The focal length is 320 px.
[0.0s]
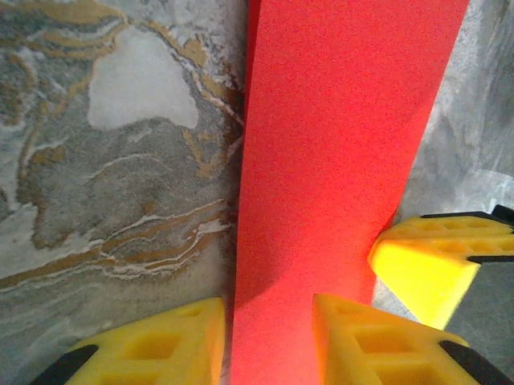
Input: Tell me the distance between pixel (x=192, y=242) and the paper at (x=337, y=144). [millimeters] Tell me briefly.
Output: About 54 millimetres apart.
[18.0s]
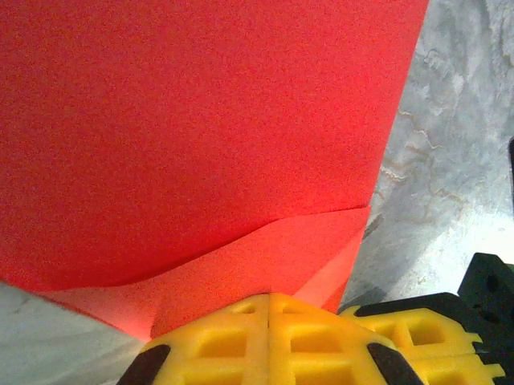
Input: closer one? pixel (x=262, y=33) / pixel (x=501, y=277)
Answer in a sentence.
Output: It's pixel (x=262, y=33).
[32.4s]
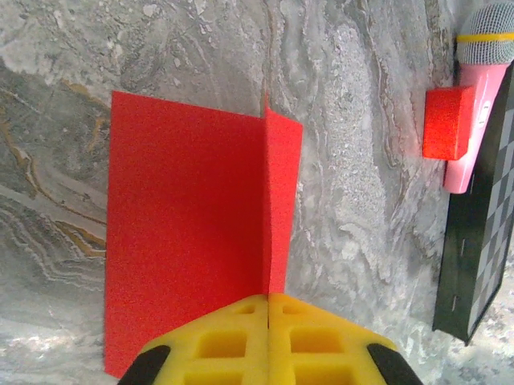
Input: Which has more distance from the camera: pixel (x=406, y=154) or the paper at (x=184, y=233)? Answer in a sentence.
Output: I think pixel (x=406, y=154).
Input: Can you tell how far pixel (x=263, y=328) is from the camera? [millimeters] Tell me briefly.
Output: Maybe 70 millimetres.
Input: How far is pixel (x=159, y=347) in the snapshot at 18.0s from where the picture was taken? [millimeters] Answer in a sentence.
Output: It's 63 millimetres away.
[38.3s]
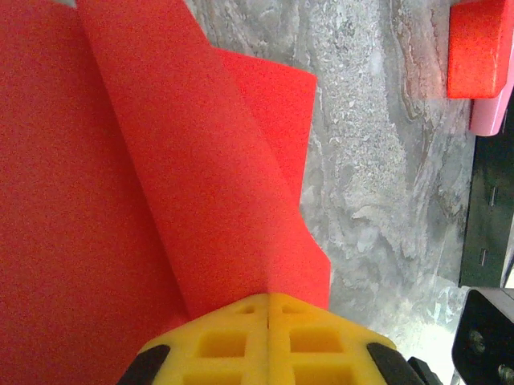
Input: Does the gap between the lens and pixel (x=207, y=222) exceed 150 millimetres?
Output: nope
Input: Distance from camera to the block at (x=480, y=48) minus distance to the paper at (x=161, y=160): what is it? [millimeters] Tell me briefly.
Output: 132 millimetres more distance.
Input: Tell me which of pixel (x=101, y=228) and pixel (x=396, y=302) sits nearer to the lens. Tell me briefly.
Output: Pixel (x=101, y=228), I think.
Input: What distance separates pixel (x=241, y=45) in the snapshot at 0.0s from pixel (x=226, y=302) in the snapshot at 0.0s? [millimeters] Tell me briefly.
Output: Just about 70 millimetres.
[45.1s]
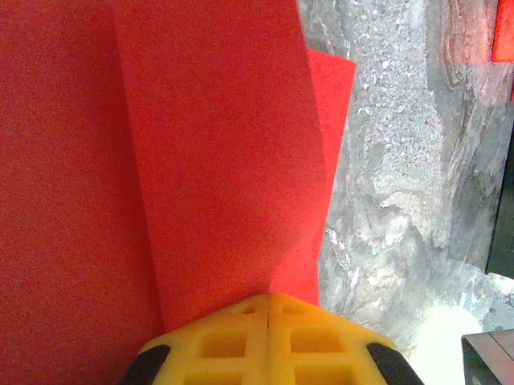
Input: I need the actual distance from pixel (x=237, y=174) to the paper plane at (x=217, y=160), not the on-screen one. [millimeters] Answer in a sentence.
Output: It comes to 6 millimetres.
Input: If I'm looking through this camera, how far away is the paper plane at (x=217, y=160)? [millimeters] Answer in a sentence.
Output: That's 65 millimetres.
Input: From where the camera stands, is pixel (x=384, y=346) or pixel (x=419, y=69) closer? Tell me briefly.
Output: Closer: pixel (x=384, y=346)
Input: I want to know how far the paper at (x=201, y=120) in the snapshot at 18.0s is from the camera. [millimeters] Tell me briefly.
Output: Estimated at 61 millimetres.
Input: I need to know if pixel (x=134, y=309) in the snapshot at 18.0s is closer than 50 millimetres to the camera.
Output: nope
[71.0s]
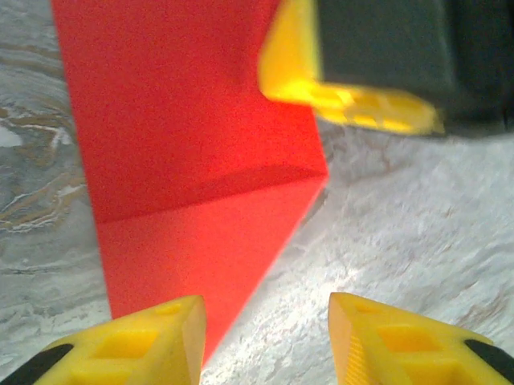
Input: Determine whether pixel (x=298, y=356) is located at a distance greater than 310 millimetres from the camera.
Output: nope
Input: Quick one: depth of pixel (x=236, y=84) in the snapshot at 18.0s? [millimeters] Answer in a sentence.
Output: Pixel (x=236, y=84) in the snapshot at 18.0s sits about 63 millimetres away.
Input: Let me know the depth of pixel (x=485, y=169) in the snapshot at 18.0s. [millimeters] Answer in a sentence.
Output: I'd estimate 191 millimetres.
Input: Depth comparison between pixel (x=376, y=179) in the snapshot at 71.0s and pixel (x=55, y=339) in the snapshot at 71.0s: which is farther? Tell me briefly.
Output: pixel (x=376, y=179) in the snapshot at 71.0s
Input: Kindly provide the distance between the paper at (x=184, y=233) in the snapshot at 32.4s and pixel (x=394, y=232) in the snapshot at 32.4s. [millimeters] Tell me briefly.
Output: Estimated: 222 millimetres.
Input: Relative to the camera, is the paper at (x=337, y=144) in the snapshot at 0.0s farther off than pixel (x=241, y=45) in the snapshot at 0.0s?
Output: yep
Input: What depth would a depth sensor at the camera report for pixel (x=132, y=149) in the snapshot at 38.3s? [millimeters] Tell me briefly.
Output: 64 millimetres, roughly.
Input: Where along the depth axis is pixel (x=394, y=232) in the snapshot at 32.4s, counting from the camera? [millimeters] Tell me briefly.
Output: Somewhere near 282 millimetres.
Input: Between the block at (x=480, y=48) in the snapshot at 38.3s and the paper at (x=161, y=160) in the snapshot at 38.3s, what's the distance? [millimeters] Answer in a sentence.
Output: It's about 224 millimetres.
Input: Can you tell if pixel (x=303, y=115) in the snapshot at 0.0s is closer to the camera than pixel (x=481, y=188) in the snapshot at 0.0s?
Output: yep
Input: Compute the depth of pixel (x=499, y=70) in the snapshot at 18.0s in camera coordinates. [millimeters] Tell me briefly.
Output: About 153 millimetres.
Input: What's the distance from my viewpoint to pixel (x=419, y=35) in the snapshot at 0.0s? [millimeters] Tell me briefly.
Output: Looks like 107 millimetres.
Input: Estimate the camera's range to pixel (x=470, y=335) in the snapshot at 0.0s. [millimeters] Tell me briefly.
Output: Looks like 124 millimetres.
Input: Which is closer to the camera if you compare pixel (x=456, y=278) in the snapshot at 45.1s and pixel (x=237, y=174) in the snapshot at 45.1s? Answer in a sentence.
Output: That would be pixel (x=237, y=174) in the snapshot at 45.1s.
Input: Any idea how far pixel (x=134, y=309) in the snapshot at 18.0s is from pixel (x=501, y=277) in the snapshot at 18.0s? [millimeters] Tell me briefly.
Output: approx 128 millimetres
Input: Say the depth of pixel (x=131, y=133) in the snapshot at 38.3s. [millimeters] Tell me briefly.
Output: Maybe 62 millimetres.
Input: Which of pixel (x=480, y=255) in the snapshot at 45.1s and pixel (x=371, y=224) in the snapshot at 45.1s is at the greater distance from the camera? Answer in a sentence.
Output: Pixel (x=480, y=255) in the snapshot at 45.1s is deeper.
